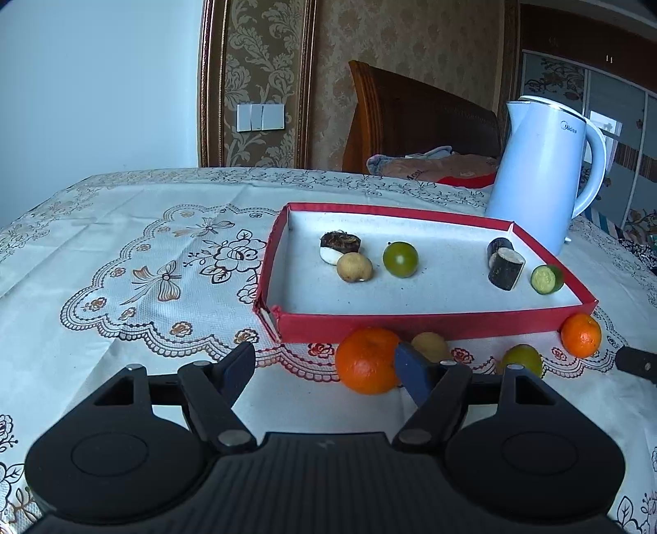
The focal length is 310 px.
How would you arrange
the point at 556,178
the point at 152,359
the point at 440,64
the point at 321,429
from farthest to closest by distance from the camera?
the point at 440,64 → the point at 556,178 → the point at 152,359 → the point at 321,429

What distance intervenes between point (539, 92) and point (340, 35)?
3024 mm

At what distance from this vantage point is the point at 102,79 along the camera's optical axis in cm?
57.8

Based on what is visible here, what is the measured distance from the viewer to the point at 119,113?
660 millimetres

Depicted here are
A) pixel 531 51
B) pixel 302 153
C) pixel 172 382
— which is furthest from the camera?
pixel 531 51

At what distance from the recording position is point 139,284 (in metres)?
0.253

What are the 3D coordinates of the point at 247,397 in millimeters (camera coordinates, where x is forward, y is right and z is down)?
(170, -47, 74)

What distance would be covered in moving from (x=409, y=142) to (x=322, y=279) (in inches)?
49.86

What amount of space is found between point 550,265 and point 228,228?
38.5cm

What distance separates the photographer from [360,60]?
1.096 m

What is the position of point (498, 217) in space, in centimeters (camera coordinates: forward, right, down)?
(42.0, 26.9, -8.6)

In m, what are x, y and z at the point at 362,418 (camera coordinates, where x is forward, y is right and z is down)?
(0.164, 0.021, 0.084)

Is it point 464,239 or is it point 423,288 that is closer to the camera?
point 423,288

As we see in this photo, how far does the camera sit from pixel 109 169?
2.392ft

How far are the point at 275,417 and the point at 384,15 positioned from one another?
5.194 feet

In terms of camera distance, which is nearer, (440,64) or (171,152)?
(171,152)

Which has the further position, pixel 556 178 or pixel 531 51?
pixel 531 51

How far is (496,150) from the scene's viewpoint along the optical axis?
218.3 centimetres

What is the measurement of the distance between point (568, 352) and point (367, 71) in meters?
1.260

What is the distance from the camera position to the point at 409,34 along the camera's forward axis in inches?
46.69

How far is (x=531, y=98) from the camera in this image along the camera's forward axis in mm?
320

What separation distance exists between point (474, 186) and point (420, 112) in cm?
48.2

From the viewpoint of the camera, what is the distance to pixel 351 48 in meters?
1.036
